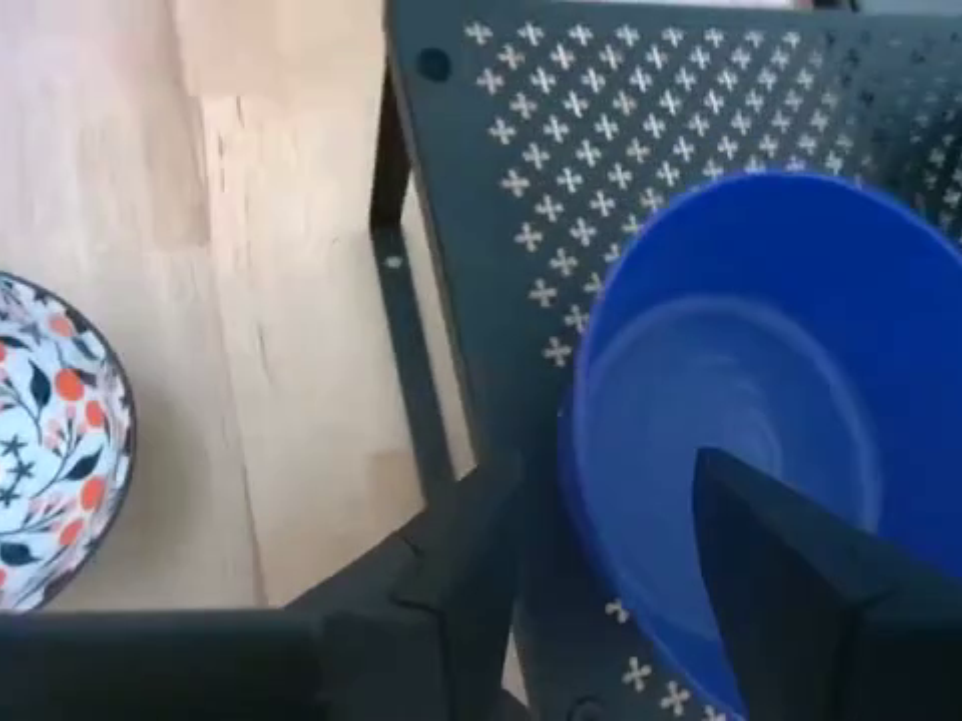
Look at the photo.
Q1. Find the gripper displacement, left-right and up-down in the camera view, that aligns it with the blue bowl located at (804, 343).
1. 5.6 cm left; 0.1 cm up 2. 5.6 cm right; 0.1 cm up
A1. 2. 5.6 cm right; 0.1 cm up

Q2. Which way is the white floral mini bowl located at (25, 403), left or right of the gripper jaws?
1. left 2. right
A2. 1. left

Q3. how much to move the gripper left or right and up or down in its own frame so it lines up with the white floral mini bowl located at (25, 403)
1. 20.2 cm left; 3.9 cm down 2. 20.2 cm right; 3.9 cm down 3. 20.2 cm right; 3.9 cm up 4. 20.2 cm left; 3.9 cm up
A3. 1. 20.2 cm left; 3.9 cm down

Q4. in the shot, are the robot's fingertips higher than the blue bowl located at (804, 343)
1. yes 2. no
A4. 2. no

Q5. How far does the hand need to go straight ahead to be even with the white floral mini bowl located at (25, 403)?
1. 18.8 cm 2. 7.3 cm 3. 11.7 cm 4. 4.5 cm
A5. 3. 11.7 cm

